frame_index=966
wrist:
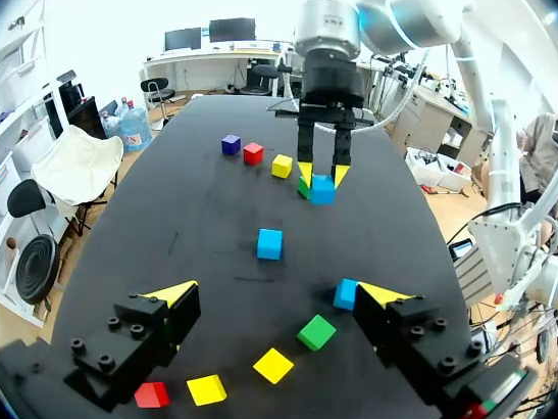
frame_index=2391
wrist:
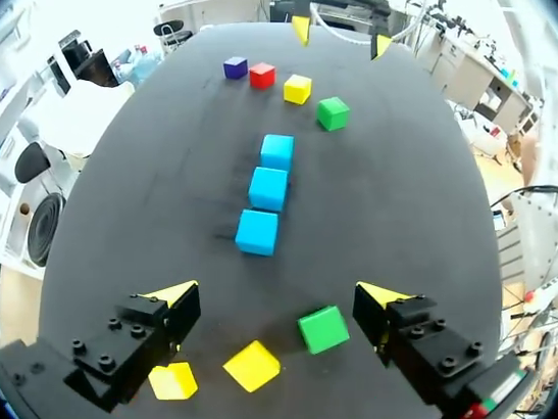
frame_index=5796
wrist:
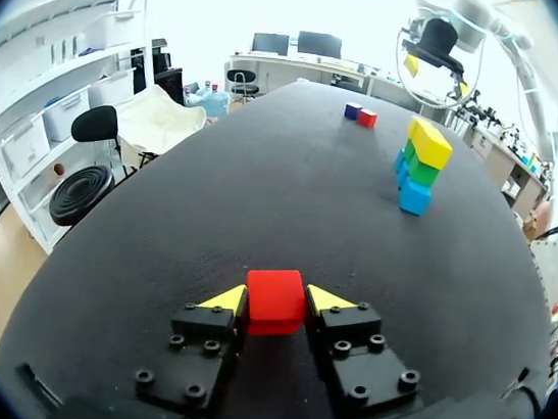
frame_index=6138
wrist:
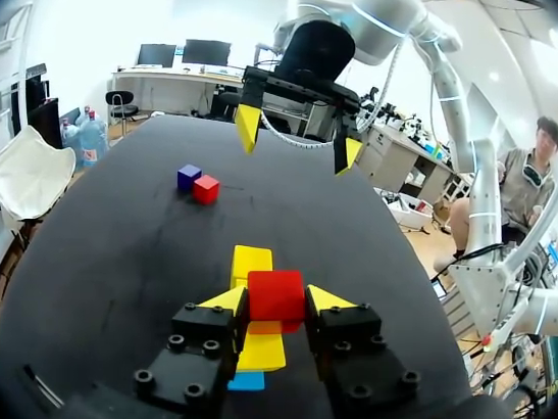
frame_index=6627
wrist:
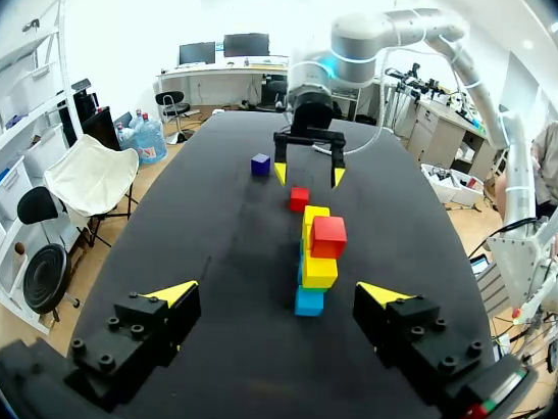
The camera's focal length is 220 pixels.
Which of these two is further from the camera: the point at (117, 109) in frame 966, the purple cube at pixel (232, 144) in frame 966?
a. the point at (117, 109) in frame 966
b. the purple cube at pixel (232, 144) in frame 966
a
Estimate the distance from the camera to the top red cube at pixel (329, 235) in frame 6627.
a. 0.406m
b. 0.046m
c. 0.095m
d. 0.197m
d
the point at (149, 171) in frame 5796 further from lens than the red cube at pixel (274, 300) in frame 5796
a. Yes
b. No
a
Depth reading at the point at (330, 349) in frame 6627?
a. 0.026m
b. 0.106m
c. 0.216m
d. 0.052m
c
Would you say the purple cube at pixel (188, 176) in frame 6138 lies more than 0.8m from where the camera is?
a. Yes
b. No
b
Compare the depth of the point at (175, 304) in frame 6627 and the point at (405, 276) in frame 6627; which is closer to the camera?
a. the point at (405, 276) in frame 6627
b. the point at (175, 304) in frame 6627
b
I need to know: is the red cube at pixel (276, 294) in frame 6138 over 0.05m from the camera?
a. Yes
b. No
a
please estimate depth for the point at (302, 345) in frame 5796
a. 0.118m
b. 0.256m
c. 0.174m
a
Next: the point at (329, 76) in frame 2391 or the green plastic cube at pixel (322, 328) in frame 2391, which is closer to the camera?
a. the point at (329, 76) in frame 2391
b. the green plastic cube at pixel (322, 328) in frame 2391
b
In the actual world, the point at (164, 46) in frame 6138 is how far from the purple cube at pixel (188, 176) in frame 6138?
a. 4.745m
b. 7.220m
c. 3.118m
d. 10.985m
c
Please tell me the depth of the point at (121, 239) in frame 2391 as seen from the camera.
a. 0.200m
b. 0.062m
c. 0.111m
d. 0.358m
a
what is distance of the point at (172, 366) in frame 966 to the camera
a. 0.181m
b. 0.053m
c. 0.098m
a
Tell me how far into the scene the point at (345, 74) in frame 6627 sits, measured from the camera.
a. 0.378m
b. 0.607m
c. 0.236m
a
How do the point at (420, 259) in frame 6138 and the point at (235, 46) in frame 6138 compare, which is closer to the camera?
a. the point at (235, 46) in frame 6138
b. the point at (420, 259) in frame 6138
b
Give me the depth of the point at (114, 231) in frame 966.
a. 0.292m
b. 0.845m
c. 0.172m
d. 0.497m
a
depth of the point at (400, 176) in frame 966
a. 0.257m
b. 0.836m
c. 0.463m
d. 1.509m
c
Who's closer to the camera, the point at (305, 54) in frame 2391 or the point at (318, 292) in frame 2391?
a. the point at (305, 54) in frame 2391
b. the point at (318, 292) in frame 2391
b
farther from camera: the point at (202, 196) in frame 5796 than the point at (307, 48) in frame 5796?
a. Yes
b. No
b
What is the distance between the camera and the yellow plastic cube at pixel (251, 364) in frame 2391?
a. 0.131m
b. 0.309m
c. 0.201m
a
